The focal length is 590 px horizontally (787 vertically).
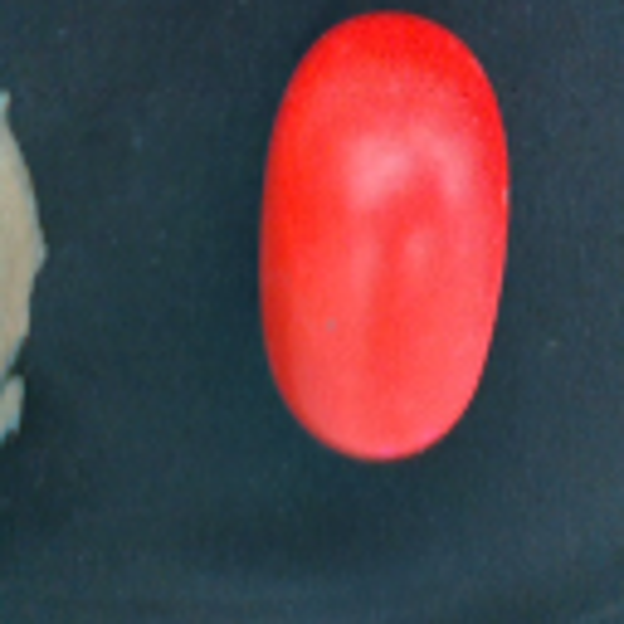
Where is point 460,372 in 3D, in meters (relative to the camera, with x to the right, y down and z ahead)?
(0.029, 0.008, 0.114)

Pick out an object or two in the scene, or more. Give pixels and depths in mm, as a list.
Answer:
- tomato (382, 231): 103 mm

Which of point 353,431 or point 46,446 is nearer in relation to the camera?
point 353,431

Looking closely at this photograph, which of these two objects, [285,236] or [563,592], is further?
[563,592]

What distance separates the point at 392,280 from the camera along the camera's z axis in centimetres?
10.4

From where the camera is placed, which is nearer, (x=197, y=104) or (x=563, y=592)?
(x=197, y=104)

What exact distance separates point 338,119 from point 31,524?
130 millimetres

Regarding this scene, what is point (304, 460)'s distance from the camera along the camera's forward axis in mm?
166

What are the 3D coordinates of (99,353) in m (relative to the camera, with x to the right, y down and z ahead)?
(-0.054, 0.007, 0.151)

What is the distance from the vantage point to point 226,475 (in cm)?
16.7

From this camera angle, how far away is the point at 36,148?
0.13m

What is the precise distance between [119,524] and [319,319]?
9.7cm

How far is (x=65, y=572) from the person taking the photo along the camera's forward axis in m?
0.18

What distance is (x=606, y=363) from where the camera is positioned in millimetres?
159

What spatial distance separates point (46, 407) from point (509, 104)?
0.417ft

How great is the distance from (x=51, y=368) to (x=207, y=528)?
56 mm

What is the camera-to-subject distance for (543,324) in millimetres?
153

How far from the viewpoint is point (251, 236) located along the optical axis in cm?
13.9
